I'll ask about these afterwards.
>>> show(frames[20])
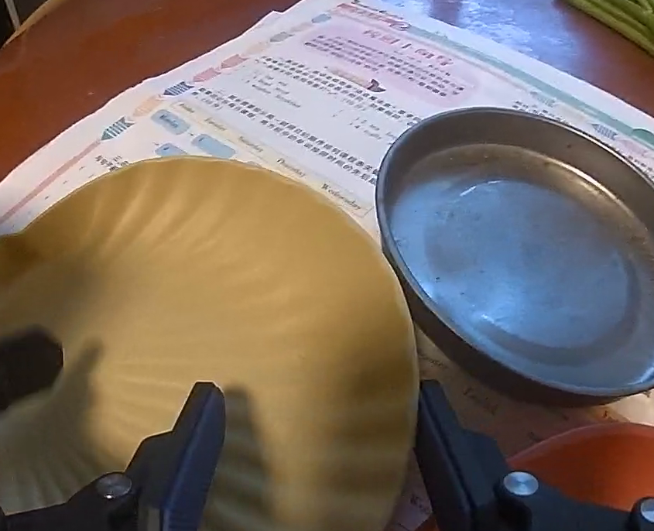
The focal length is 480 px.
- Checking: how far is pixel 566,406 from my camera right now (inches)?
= 5.2
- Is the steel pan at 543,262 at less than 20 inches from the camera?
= Yes.
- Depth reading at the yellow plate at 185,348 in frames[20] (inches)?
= 5.6
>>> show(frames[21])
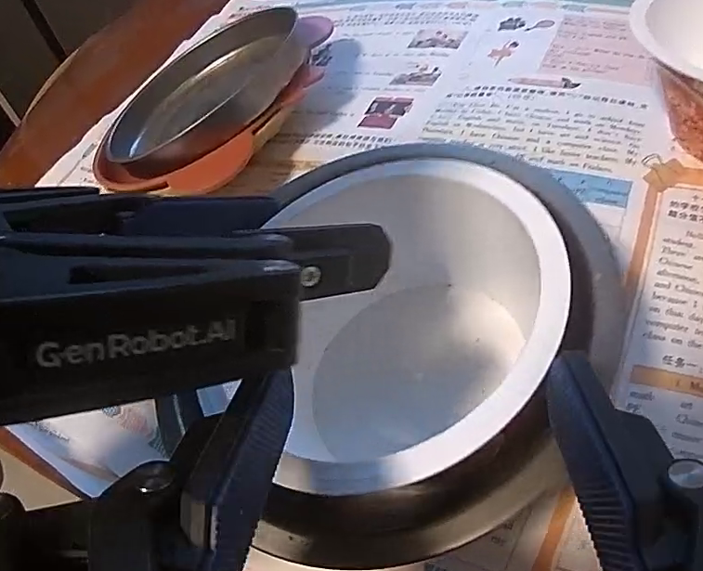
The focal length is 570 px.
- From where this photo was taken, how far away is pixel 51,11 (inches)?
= 44.1
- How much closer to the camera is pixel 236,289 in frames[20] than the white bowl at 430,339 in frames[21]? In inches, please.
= 1.4
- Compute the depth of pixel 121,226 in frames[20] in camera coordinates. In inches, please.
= 6.2
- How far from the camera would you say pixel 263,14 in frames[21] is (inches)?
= 13.3
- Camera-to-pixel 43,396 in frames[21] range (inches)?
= 3.0
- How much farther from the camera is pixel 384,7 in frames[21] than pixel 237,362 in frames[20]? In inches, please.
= 9.4
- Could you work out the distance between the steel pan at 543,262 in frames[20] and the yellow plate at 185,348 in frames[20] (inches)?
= 5.3
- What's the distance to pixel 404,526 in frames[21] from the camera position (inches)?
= 4.9
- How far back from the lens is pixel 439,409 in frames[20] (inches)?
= 4.0
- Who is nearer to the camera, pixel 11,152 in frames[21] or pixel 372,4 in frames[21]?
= pixel 372,4 in frames[21]
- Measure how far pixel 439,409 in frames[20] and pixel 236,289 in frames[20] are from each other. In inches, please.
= 3.0
